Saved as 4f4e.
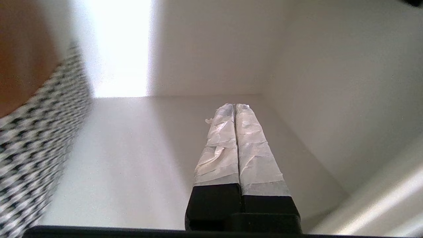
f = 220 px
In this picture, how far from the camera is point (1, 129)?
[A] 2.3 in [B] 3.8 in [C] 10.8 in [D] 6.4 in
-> C
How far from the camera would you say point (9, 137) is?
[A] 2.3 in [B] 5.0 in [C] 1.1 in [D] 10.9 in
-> D
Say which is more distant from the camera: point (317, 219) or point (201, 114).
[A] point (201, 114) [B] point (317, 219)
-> A
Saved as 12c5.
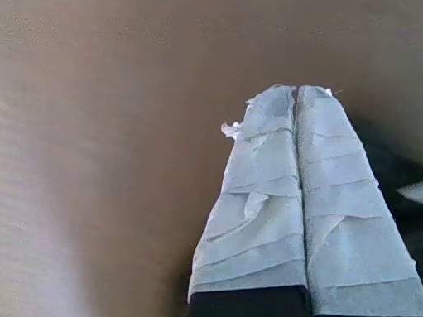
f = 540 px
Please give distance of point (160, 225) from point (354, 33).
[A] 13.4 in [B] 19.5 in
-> A
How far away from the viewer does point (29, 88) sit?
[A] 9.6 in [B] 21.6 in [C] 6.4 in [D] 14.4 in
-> B
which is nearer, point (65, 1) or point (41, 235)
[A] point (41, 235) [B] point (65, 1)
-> B
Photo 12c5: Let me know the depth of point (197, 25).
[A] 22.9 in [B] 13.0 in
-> A
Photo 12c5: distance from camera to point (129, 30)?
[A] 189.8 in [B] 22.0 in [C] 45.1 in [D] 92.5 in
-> B
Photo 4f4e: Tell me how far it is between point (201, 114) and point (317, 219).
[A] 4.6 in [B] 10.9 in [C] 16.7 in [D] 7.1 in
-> C
